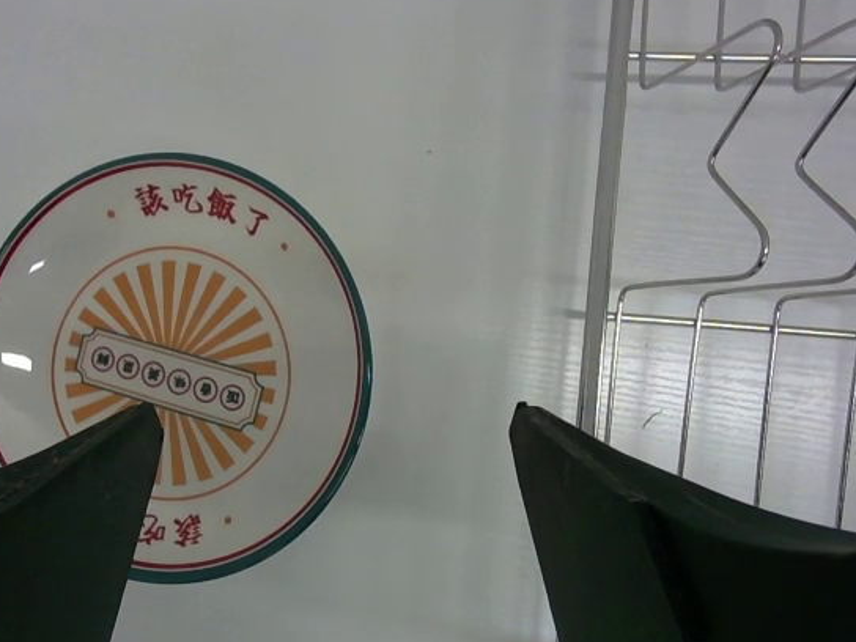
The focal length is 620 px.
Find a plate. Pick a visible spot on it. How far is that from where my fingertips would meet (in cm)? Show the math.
Where the fingertips would meet: pixel (331, 418), depth ≈ 14.9 cm
Plate: pixel (167, 279), depth ≈ 30.1 cm
Ahead = object depth - fingertip depth = 30.1 - 14.9 = 15.2 cm
Right of the fingertips ≈ -8.7 cm
Down from the fingertips ≈ -4.9 cm
Straight-line distance = √(ahead² + right² + down²) = √(15.2² + (-8.7)² + (-4.9)²) = 18.2 cm
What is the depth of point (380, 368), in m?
0.291
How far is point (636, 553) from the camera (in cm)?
8.2
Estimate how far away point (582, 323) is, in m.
0.277
